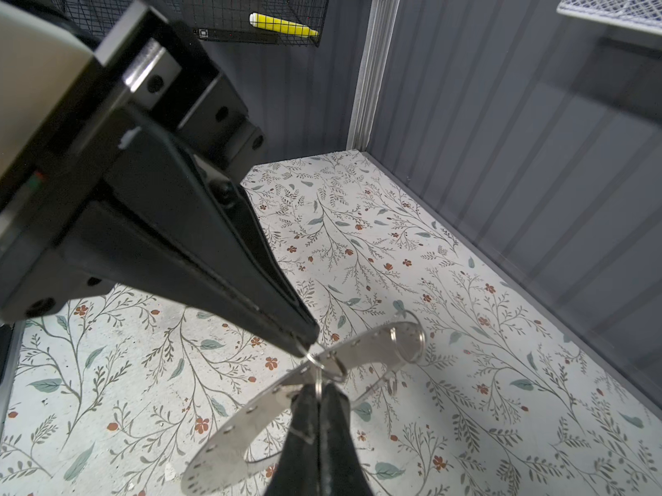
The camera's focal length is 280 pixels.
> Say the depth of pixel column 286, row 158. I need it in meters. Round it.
Estimated at 0.77 meters.
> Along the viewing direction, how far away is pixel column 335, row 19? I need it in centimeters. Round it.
Around 61 centimeters.
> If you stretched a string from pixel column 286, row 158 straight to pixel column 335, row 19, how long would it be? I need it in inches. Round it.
Estimated: 13 inches.
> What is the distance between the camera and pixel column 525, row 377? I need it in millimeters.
Approximately 400 millimeters.
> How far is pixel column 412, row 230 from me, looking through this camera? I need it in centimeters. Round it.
Close to 59 centimeters.
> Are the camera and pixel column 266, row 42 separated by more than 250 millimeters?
Yep.
